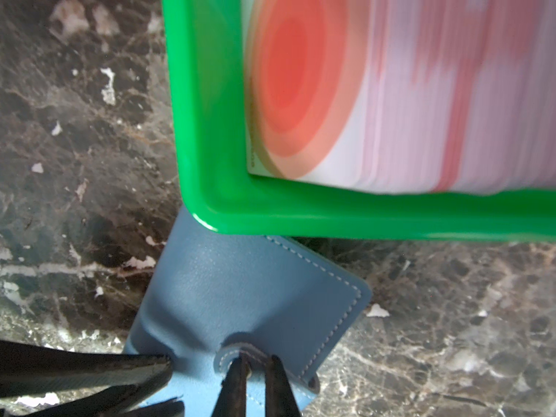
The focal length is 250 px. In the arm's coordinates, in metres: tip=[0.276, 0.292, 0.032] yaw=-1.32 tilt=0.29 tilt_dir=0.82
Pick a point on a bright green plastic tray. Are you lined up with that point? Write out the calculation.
Bright green plastic tray: pixel (238, 202)
Going straight down, the gripper lands at: (261, 331)
Offset right in the image ≈ -0.002 m
Offset up in the image ≈ 0.061 m
Image right, in the arm's axes = (cos(yaw), sin(yaw)) = (cos(-1.32), sin(-1.32)) = (0.248, -0.969)
Image up, in the arm's axes = (-sin(yaw), cos(yaw)) = (0.969, 0.248)
Move = offset right × image right + offset up × image up = -0.002 × (0.248, -0.969) + 0.061 × (0.969, 0.248) = (0.059, 0.017) m
New position = tip + move = (0.276, 0.292) + (0.059, 0.017) = (0.335, 0.309) m
Distance to move = √(0.059² + 0.017²) = 0.061 m
Lined up (within 0.02 m)? 0.061 ≥ 0.02, so no
